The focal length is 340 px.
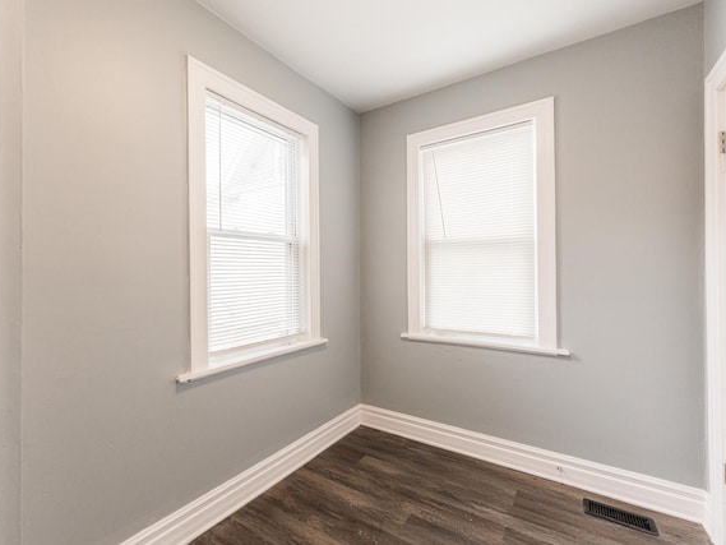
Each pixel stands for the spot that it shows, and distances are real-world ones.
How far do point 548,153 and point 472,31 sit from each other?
33.5 inches

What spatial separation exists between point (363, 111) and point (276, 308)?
1835 millimetres

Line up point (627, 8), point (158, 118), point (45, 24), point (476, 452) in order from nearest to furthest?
point (45, 24) → point (158, 118) → point (627, 8) → point (476, 452)

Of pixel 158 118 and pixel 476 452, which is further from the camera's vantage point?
pixel 476 452

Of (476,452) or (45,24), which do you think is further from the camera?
(476,452)

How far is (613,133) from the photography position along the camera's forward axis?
203 centimetres

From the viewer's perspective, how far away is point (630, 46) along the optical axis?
1.99 metres

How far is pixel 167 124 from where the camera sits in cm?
161

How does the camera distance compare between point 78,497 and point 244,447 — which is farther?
point 244,447

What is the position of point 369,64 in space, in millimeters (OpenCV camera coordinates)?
(36, -1388, 2294)

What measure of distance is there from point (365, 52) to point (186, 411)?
232 centimetres

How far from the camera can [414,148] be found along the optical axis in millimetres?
2686

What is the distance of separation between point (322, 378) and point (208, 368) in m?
0.97

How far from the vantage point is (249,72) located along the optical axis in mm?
2005

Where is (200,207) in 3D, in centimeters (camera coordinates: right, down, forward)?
(-83, -33, 173)

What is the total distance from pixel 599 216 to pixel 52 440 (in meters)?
2.84

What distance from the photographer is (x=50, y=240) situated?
4.05ft

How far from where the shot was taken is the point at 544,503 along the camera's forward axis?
6.39 ft

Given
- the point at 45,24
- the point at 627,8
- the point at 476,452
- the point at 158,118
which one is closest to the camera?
the point at 45,24

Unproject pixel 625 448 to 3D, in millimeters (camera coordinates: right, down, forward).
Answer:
(1482, 997, 2009)

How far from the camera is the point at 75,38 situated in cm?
131

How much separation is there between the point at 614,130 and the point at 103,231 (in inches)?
105

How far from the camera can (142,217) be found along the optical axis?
1507 millimetres
